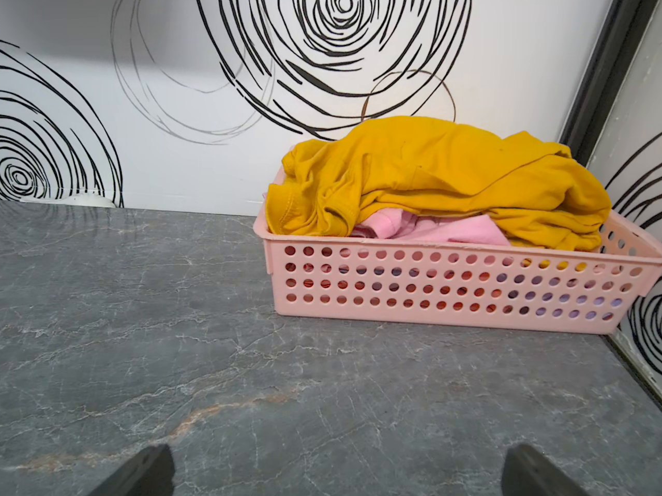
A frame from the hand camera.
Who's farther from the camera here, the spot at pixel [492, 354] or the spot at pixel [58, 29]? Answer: The spot at pixel [58, 29].
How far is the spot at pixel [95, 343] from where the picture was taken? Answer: ~0.282 m.
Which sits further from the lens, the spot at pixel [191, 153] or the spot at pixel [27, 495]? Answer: The spot at pixel [191, 153].
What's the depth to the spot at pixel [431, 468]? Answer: ~0.208 m.
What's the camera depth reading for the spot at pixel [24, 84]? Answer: ~0.471 m.
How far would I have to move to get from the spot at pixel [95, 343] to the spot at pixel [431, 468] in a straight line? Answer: ~0.268 m.
